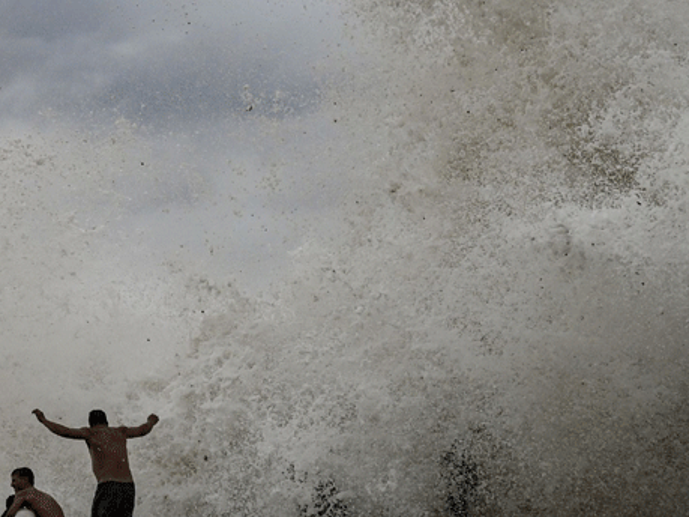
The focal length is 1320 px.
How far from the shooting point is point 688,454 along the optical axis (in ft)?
40.9

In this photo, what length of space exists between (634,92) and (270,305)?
4431mm

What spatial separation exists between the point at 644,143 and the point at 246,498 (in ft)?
17.3

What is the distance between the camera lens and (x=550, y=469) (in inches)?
482

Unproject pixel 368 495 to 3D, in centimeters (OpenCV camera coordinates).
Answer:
(21, 214, 1210)

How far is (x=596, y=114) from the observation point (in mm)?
14697

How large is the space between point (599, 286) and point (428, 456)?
219 cm

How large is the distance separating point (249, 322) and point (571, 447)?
3.70 m

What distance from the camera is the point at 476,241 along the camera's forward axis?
42.2 feet

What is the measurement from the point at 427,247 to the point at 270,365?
197 cm

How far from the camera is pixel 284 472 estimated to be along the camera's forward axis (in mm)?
12357

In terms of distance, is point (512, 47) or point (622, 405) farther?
point (512, 47)

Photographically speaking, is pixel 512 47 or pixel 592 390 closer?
pixel 592 390

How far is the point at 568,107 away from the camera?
49.0 feet

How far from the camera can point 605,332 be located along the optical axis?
40.2 feet

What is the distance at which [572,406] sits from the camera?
12193 millimetres

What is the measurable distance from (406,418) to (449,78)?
4.93 m

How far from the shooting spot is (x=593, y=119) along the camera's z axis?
14.7m

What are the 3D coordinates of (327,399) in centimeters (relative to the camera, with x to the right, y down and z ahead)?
(-16, 132, 1250)

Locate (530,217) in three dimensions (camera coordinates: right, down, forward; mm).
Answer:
(1761, -396, 12852)
